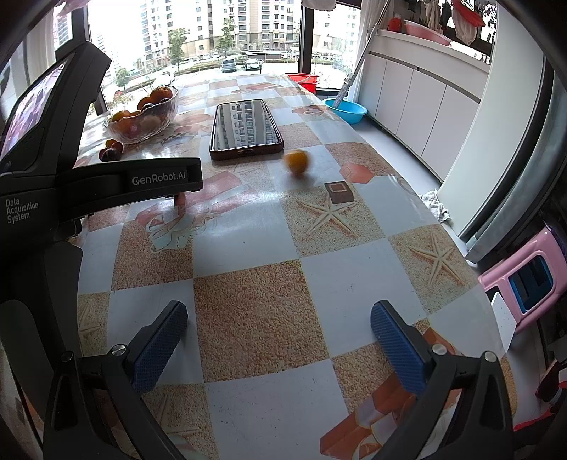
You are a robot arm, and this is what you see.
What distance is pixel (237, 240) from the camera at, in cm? 14.3 cm.
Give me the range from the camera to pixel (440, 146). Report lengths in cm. 92.4 cm.
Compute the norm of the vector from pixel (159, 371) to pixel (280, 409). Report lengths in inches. 2.3 in.
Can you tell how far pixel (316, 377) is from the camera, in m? 0.092 m.
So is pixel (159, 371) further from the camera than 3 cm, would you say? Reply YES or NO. YES.
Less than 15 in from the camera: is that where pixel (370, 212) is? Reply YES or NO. YES.
